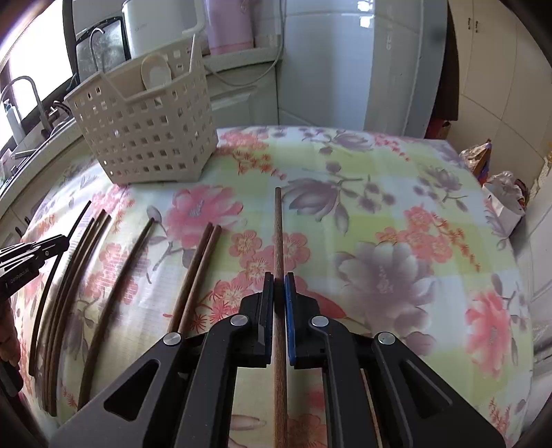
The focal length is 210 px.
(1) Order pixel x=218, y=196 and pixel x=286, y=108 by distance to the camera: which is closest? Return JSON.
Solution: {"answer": "pixel x=218, y=196"}
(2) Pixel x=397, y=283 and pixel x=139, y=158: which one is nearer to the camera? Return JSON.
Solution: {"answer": "pixel x=397, y=283"}
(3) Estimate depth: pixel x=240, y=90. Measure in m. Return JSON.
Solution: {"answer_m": 0.491}
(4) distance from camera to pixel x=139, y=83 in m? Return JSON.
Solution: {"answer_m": 0.155}
